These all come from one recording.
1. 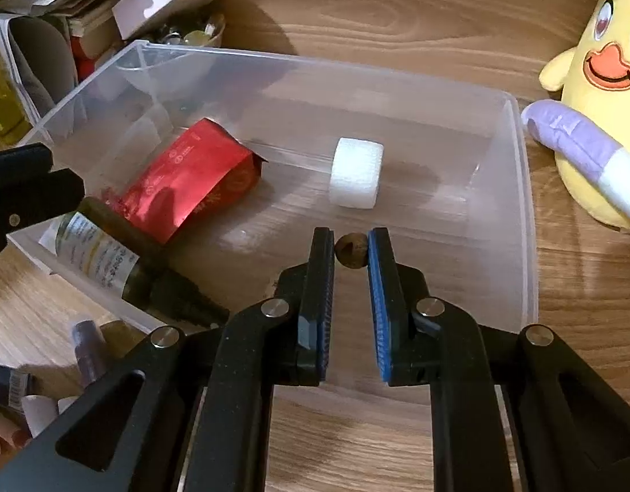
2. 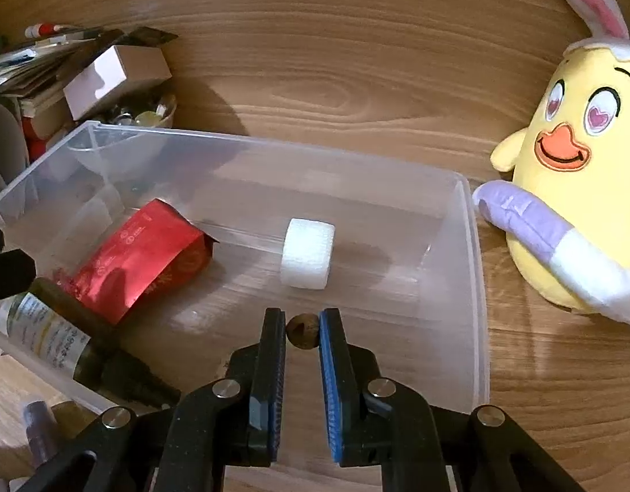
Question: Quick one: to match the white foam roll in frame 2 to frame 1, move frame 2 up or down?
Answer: up

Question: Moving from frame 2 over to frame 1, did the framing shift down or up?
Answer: down

